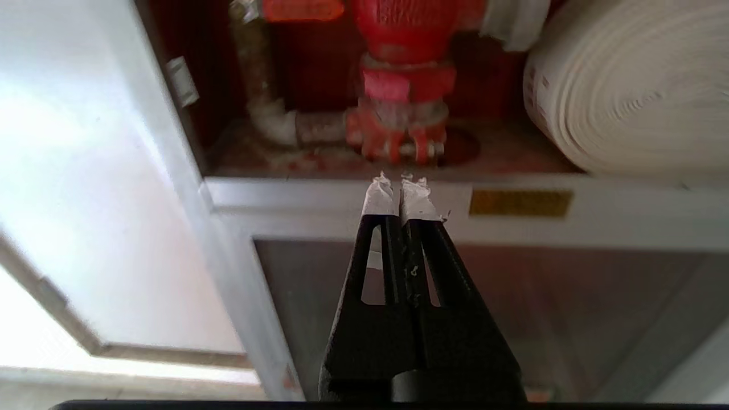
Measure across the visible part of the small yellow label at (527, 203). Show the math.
Real size ≈ 9.4 cm
Edges: (470, 203), (570, 204)
Size in the image = sqrt((570 - 470)^2 + (204 - 203)^2) = 100 px
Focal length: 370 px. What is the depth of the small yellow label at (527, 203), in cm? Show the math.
Distance = focal length * real size / size in the image = 370 * 9.4 / 100 = 34.8 cm
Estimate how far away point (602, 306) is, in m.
0.441
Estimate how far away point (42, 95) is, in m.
0.568
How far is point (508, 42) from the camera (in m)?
0.320
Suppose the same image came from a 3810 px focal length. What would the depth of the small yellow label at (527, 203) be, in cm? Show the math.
Distance = focal length * real size / size in the image = 3810 * 9.4 / 100 = 358.1 cm
